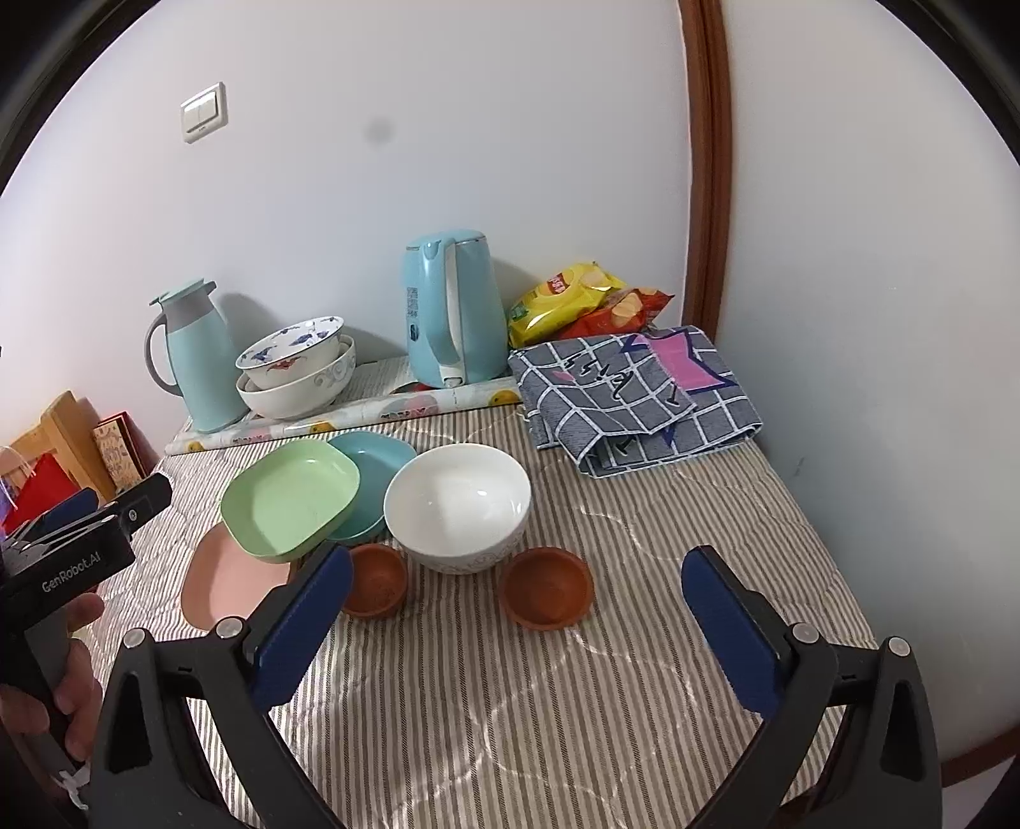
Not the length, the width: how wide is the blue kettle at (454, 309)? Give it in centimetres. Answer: 12.7 cm
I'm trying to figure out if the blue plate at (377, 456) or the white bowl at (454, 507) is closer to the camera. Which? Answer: the white bowl
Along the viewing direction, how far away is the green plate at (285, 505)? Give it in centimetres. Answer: 34.5 cm
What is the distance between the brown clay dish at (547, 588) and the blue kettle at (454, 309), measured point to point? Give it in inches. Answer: 12.7 in
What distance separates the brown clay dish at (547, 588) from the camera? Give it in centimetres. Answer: 29.9 cm
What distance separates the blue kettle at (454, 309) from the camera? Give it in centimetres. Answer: 44.3 cm
